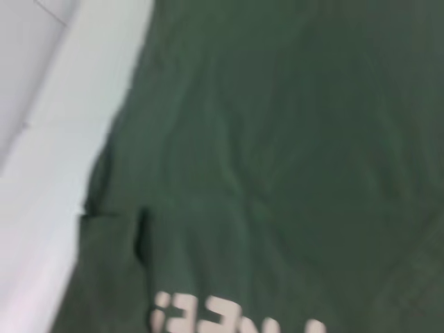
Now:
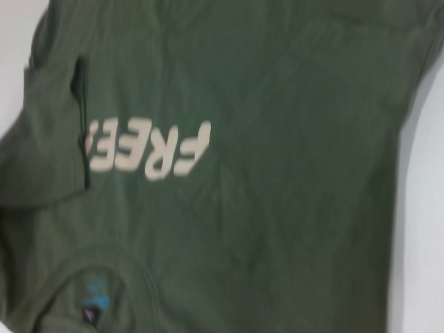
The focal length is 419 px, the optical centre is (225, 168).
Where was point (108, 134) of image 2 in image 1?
[182, 315]
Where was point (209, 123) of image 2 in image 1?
[321, 324]
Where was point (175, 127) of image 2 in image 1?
[272, 321]
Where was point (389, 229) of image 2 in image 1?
out of view
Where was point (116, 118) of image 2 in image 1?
[191, 296]
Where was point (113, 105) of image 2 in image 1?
[187, 276]
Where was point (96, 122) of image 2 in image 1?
[165, 295]
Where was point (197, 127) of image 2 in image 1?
[304, 326]
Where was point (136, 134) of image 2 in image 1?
[219, 320]
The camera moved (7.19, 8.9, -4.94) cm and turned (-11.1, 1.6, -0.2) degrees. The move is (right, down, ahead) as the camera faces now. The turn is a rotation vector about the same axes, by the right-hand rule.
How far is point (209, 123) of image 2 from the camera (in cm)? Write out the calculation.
In image 1: (321, 324)
Lens distortion: small
Without the rotation = (321, 324) rotated by (11.1, -1.6, 0.2) degrees = (304, 236)
Shift in y = 236 - 123 = 113 px
Pixels from centre = 236 - 168 = 68 px
Depth = (focal length * move down - pixels from centre * move ahead) / shift = (419 * 8.9 - 68 * (-4.94)) / 113 = (3729.1 - (-335.92)) / 113 = 4065.02 / 113 = 36.0 cm
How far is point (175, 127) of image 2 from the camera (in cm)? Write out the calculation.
In image 1: (272, 321)
Lens distortion: small
Without the rotation = (272, 321) rotated by (11.1, -1.6, 0.2) degrees = (258, 234)
Shift in y = 234 - 127 = 107 px
Pixels from centre = 234 - 168 = 66 px
Depth = (focal length * move down - pixels from centre * move ahead) / shift = (419 * 8.9 - 66 * (-4.94)) / 107 = (3729.1 - (-326.04)) / 107 = 4055.14 / 107 = 37.9 cm
